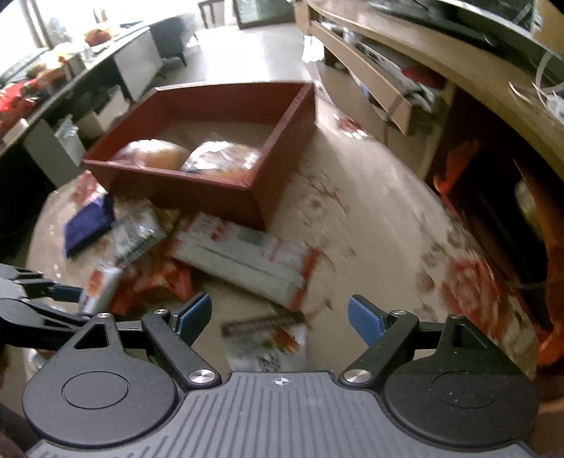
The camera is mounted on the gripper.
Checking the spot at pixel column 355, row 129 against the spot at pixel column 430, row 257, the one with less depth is the spot at pixel column 430, row 257.
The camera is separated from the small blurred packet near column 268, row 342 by 19.0 cm.
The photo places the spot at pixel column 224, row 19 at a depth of 220.1 cm.
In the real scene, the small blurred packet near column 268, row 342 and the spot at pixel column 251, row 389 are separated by 14.4 cm, point to point.
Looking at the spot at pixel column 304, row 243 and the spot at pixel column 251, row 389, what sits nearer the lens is the spot at pixel column 251, row 389.
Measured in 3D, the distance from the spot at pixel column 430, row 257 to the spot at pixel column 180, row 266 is 23.0 cm.
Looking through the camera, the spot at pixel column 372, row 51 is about 40.7 cm away.
